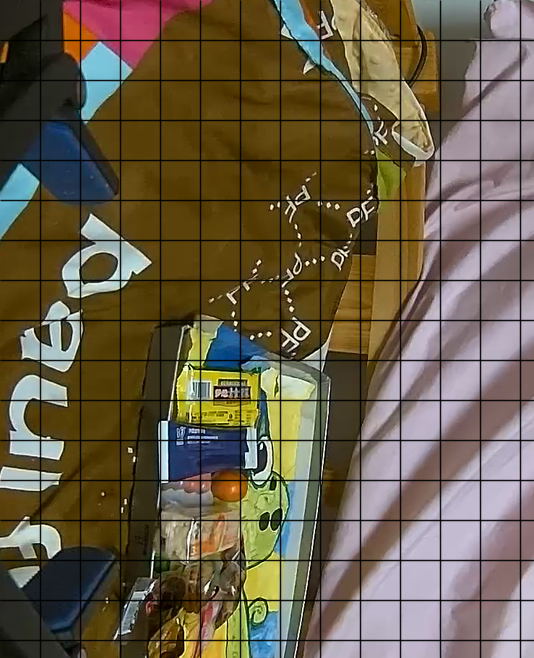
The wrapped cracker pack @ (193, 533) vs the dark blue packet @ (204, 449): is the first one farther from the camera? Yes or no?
No.
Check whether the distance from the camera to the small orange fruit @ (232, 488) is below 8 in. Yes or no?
No.
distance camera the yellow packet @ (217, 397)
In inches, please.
18.4 in.
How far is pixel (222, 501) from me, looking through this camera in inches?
18.3 in.
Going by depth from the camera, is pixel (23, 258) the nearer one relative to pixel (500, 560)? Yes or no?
Yes.
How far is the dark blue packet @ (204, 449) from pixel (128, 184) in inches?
8.9 in.
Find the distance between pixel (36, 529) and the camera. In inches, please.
11.6 in.
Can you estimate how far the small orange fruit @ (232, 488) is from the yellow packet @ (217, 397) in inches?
3.2 in.
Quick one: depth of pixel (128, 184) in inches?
11.4 in.
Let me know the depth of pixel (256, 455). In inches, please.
21.2 in.
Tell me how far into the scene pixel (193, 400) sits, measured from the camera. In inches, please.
17.3 in.
